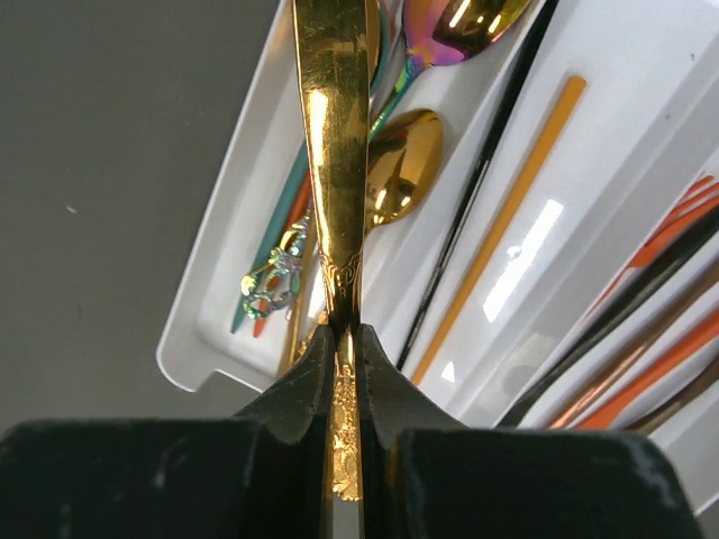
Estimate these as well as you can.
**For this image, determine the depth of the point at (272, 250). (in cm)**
It's roughly 21.2 cm from the lens.

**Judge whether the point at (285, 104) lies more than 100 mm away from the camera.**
Yes

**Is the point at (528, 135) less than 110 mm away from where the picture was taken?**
No

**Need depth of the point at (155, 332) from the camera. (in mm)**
Roughly 259 mm from the viewpoint.

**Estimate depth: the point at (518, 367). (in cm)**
The point at (518, 367) sits about 23.1 cm away.

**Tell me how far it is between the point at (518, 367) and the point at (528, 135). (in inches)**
About 4.6 in apart.

